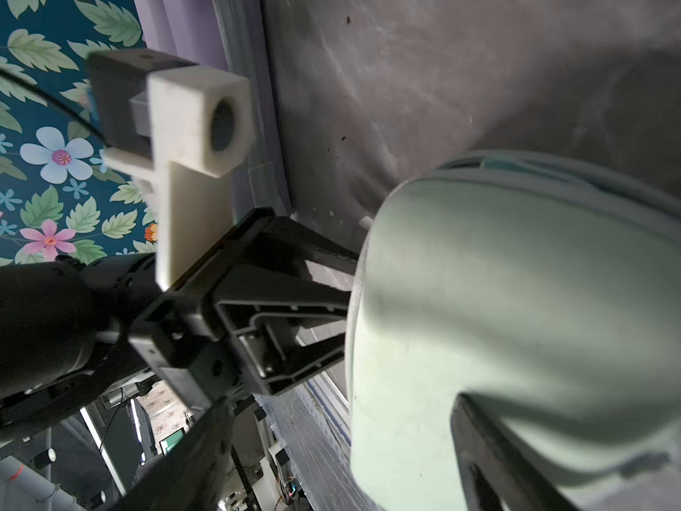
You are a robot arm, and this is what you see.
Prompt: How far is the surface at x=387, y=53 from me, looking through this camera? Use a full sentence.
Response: Measured from the camera, the surface at x=387, y=53 is 116 millimeters away.

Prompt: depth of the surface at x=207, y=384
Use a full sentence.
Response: From where the picture was taken, the surface at x=207, y=384 is about 131 millimeters away.

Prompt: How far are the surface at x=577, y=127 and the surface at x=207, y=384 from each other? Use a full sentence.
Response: The surface at x=577, y=127 and the surface at x=207, y=384 are 162 millimeters apart.

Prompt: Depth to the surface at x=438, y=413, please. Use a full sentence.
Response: Measured from the camera, the surface at x=438, y=413 is 93 millimeters away.

